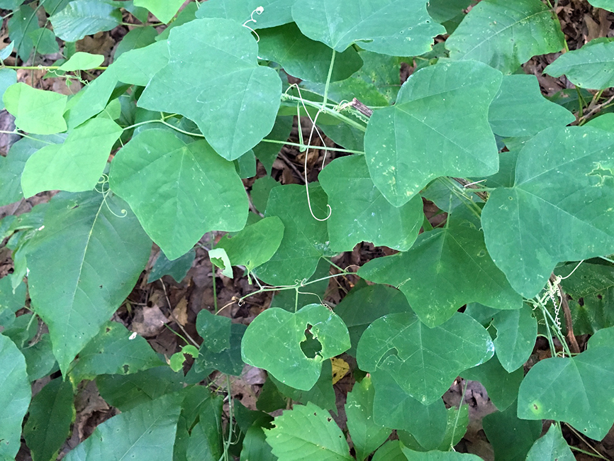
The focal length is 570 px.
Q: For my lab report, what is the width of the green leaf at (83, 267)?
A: Width-wise, the green leaf at (83, 267) comes in at 0.065 m.
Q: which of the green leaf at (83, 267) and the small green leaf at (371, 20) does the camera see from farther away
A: Of the green leaf at (83, 267) and the small green leaf at (371, 20), the one with the larger depth is the green leaf.
